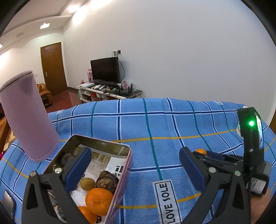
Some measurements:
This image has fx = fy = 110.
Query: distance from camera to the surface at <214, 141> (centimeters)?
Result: Roughly 23.7 centimeters
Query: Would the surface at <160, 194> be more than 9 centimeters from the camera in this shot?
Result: Yes
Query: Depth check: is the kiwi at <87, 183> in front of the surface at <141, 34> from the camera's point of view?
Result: Yes
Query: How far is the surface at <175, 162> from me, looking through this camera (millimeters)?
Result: Roughly 203 millimeters
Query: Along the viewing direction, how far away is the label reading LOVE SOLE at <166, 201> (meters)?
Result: Roughly 0.132 meters
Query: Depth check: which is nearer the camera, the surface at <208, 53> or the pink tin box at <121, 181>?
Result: The pink tin box at <121, 181>
